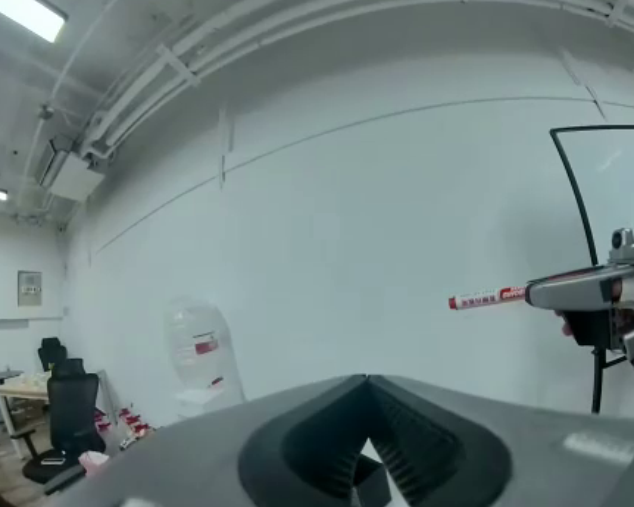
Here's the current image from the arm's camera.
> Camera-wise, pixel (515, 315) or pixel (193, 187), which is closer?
pixel (515, 315)
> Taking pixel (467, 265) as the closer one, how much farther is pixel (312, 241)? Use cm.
29 centimetres
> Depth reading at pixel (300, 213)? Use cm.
114 centimetres
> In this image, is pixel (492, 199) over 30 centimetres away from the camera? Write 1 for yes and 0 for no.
1
